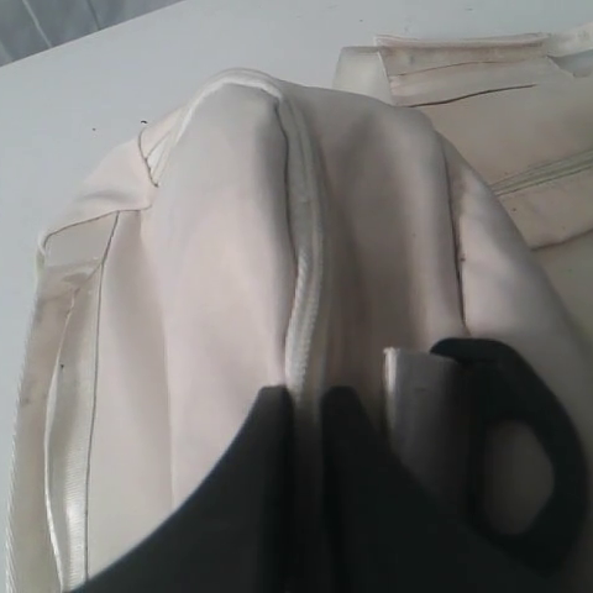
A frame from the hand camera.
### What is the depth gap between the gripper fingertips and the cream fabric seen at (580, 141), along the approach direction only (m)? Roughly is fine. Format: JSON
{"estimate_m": 0.22}

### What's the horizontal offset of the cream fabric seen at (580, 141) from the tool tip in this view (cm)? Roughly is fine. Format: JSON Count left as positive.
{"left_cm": -14}

